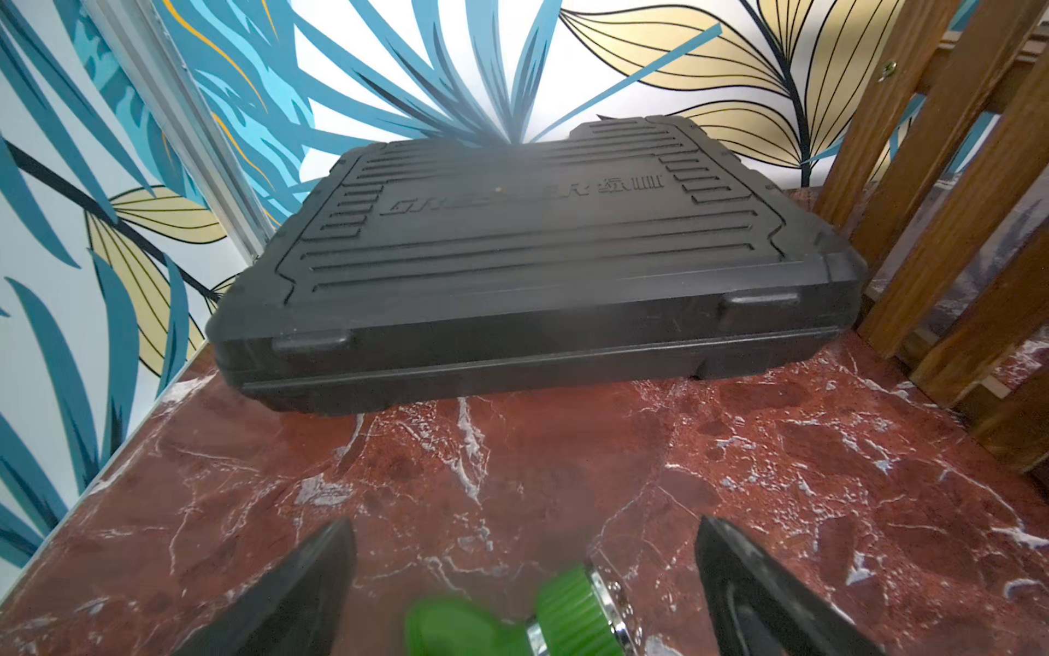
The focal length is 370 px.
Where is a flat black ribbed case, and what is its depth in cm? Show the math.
Location: (510, 255)
Edges: (228, 290), (837, 232)
Apparent size = √((837 − 228)² + (290 − 232)²) = 612 px
Physical size ≈ 34.5 cm
Depth = focal length × physical size ÷ apparent size = 370 × 34.5 ÷ 612 = 20.9 cm
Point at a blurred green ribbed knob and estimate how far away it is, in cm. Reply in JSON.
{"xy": [567, 601], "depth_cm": 13.0}
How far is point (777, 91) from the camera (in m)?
0.389
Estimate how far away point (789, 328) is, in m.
0.202
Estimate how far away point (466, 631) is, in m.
0.135
